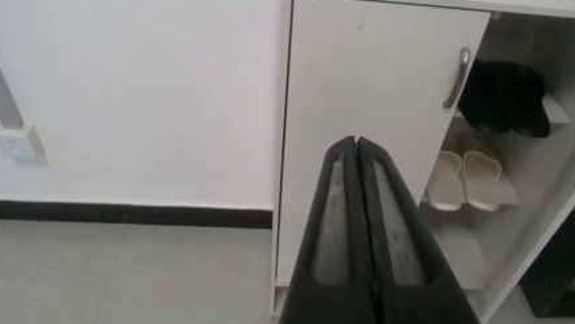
Q: Which of these two is further from the camera: the spot at pixel x=368, y=20, the spot at pixel x=99, y=241?
A: spot at pixel x=99, y=241
Q: Which of these two is further from the camera: the spot at pixel x=12, y=17, the spot at pixel x=389, y=130?
A: spot at pixel x=12, y=17
Q: How far back from the lens is the spot at pixel x=37, y=209? Answer in millimetres.
A: 1226
Q: Say the depth of the spot at pixel x=128, y=258. Answer in millimetres.
A: 1184
Q: Let me know the depth of the spot at pixel x=76, y=312. Answer in millimetres.
A: 1076
Q: What's the straight distance from the spot at pixel x=128, y=258 over to the spot at pixel x=12, y=17? Answer in millimetres.
A: 625
Q: Kindly provide the distance between the spot at pixel x=37, y=209 and the spot at pixel x=368, y=20. Answer in millimetres.
A: 1078
